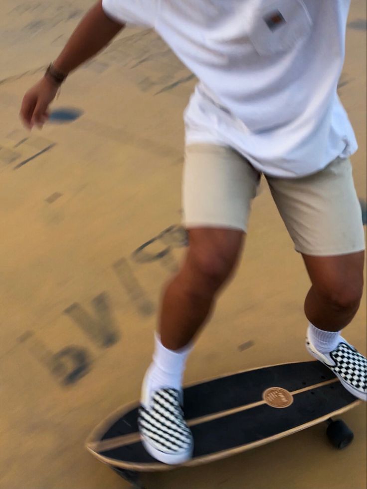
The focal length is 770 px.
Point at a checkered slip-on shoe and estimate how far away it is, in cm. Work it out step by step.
Pixel: (166, 428)
Opposite edges: (157, 391), (174, 464)
Span in the image = √((174 − 157)² + (464 − 391)²) = 75 px
Real span ≈ 14.9 cm
Depth = focal length × real span ÷ span in the image = 770 × 14.9 ÷ 75 = 153.0 cm
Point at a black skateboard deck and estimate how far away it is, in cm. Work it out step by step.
Pixel: (232, 414)
Opposite edges: (90, 450), (341, 386)
Span in the image = √((341 − 90)² + (450 − 386)²) = 259 px
Real span ≈ 55.1 cm
Depth = focal length × real span ÷ span in the image = 770 × 55.1 ÷ 259 = 163.8 cm
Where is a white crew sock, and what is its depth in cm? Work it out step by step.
Pixel: (164, 369)
Opposite edges: (142, 403), (189, 343)
Span in the image = √((189 − 142)² + (403 − 343)²) = 76 px
Real span ≈ 15.6 cm
Depth = focal length × real span ÷ span in the image = 770 × 15.6 ÷ 76 = 158.1 cm
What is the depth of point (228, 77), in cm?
143.4
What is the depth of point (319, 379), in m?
1.733
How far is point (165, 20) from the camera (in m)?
1.468
